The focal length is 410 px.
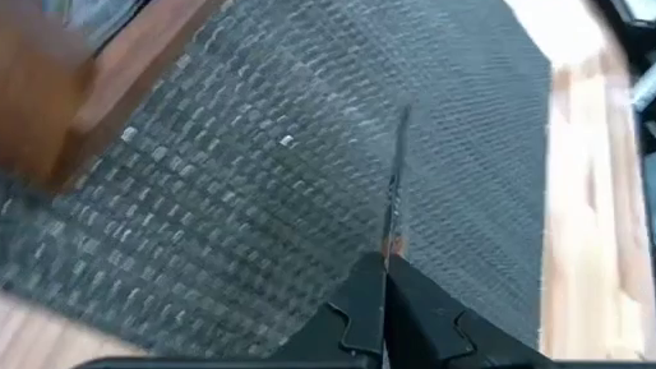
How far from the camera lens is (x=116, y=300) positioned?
114 mm

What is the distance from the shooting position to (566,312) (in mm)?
268

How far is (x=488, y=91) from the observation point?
0.933ft

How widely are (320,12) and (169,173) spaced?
11.3cm

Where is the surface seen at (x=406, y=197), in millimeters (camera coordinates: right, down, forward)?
(38, 6, 199)

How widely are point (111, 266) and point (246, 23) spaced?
0.107 metres

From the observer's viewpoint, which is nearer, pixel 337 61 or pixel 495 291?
pixel 337 61

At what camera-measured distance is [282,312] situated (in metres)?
0.142

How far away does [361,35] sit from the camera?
214 millimetres

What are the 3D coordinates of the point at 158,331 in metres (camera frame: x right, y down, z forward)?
(-0.048, 0.042, 0.118)

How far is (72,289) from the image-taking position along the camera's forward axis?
0.109 meters

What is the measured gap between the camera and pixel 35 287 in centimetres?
10.5

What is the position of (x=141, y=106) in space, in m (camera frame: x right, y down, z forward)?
(-0.059, -0.024, 0.135)

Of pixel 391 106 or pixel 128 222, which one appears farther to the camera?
pixel 391 106

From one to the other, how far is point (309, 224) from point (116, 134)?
0.072 meters

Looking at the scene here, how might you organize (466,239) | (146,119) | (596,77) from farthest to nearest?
(596,77)
(466,239)
(146,119)

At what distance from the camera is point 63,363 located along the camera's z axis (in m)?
0.103

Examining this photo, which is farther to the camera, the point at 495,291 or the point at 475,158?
the point at 475,158

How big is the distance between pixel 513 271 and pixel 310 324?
0.211m

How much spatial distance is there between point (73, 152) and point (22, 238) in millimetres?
25

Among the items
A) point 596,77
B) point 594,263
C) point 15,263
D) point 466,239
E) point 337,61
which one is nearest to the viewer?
point 15,263

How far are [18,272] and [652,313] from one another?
0.490 metres

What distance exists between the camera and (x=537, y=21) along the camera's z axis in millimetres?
389
